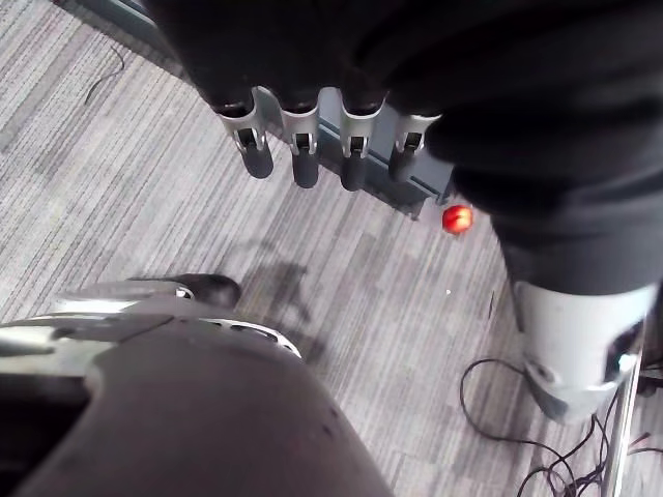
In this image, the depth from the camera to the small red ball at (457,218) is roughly 71.4 centimetres.
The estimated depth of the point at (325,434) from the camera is 13.5 centimetres.
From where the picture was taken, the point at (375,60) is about 6.2 centimetres away.
